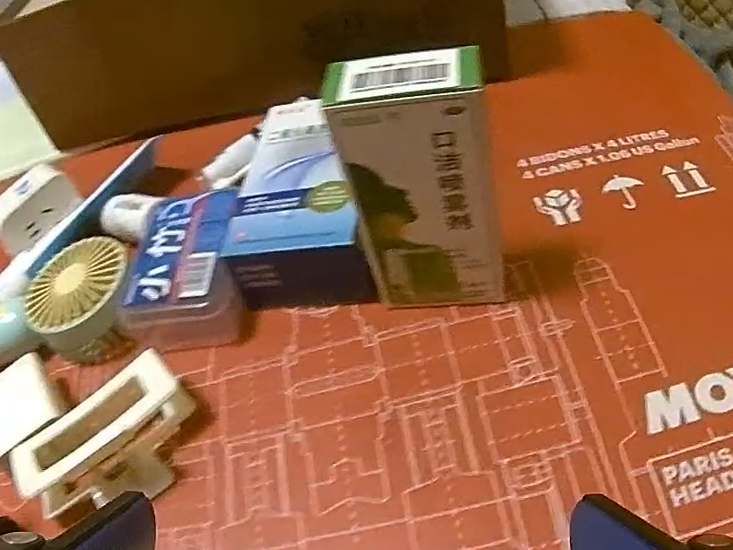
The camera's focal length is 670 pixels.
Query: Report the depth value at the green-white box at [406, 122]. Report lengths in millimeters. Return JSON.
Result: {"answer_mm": 223}
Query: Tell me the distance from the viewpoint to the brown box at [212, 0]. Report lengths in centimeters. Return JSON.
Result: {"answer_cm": 35.8}
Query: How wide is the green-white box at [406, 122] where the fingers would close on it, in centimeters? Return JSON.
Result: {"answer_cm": 5.3}
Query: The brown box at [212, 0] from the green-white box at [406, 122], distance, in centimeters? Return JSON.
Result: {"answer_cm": 21.4}
